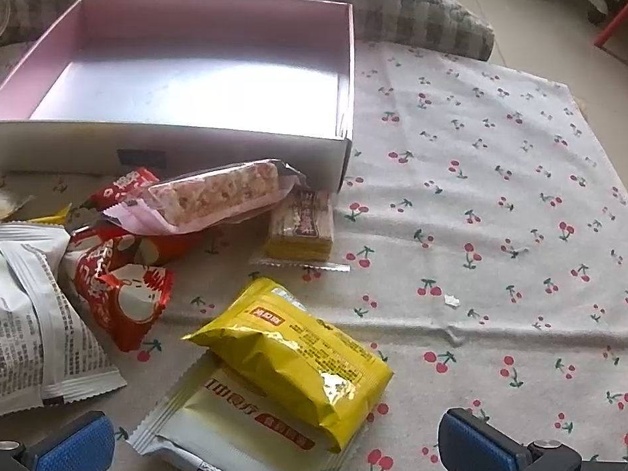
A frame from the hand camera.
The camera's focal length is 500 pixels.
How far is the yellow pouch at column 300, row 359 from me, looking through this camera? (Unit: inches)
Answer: 8.1
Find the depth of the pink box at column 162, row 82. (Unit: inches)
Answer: 14.6
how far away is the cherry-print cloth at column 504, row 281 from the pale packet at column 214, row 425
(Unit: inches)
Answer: 7.4
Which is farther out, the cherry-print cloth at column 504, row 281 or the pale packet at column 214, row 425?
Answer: cherry-print cloth
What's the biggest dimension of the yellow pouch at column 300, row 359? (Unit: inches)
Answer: 3.0
